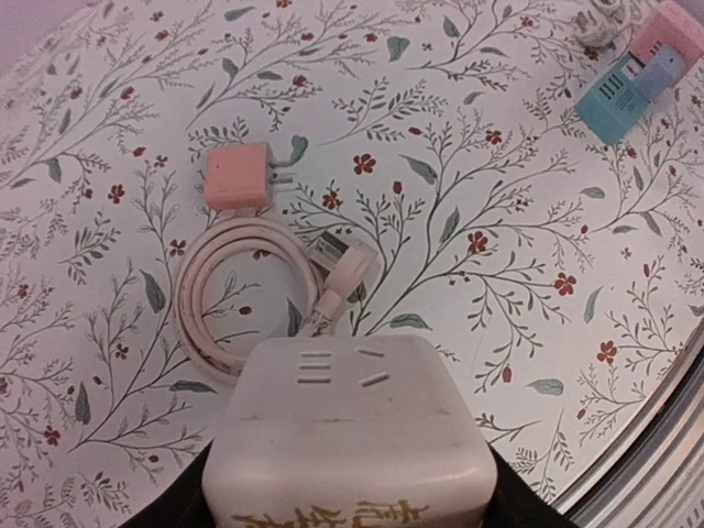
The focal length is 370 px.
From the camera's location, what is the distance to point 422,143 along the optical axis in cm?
26.4

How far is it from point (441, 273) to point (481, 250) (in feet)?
0.11

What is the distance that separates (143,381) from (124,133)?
0.20 metres

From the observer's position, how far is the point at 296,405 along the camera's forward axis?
0.07 metres

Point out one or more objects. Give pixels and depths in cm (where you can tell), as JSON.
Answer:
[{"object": "pink plug adapter", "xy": [237, 177], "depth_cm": 23.0}, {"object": "white plug", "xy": [350, 267], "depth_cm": 20.8}, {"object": "coiled cream cord", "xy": [226, 290]}, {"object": "cream socket block", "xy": [352, 435], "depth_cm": 6.4}]

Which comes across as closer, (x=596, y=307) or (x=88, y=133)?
(x=596, y=307)

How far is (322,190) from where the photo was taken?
0.26m

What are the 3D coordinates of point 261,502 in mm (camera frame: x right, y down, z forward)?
(-15, 42, 54)

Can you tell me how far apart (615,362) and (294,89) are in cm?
32.5

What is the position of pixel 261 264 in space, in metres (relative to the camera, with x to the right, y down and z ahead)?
(-0.058, 0.004, 0.244)

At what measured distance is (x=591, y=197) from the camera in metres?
0.25

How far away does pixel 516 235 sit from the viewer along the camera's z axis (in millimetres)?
247

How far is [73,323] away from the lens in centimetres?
23.6

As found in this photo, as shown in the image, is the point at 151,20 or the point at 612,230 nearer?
the point at 612,230

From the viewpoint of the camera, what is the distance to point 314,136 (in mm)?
266

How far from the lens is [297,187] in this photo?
0.26 meters

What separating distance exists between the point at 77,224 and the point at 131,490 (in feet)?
0.70
